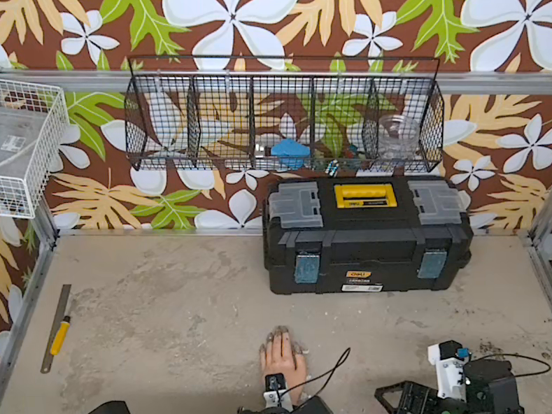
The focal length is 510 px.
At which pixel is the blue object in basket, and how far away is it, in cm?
(287, 150), 96.2 cm
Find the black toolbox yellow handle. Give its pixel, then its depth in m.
(373, 233), 0.990 m
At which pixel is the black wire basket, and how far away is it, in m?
(331, 114), 0.995 m
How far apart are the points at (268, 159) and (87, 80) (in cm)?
35.6
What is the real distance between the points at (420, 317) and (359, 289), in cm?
14.0
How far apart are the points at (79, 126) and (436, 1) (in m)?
0.71
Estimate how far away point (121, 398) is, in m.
0.98
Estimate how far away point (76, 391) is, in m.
0.97
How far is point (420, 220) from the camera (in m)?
1.01
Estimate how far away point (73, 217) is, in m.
1.24
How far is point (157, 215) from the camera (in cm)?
124.6
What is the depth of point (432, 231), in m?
1.00
